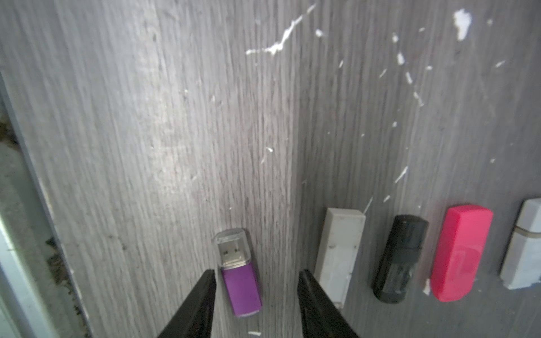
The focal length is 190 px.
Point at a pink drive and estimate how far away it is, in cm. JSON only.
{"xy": [461, 251], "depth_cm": 10.3}
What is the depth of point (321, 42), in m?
0.079
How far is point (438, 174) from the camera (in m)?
0.098
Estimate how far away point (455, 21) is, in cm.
8.0
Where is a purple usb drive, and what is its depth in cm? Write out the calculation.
Location: (241, 288)
Edge pixels: (228, 229), (247, 316)
Size in the image = √((247 - 228)² + (316 - 229)²) = 89 px
Physical size ≈ 4.6 cm
Depth = focal length × physical size / size in the image = 190 × 4.6 / 89 = 9.8 cm
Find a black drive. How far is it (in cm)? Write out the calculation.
Location: (399, 257)
Edge pixels: (385, 303), (414, 215)
Size in the image = √((414 - 385)² + (303 - 215)²) = 93 px
Physical size ≈ 5.0 cm
Depth = focal length × physical size / size in the image = 190 × 5.0 / 93 = 10.2 cm
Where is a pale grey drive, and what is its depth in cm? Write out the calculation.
Location: (340, 255)
Edge pixels: (317, 253), (355, 261)
Size in the image = √((355 - 317)² + (261 - 253)²) = 39 px
Physical size ≈ 2.1 cm
Depth = focal length × physical size / size in the image = 190 × 2.1 / 39 = 10.2 cm
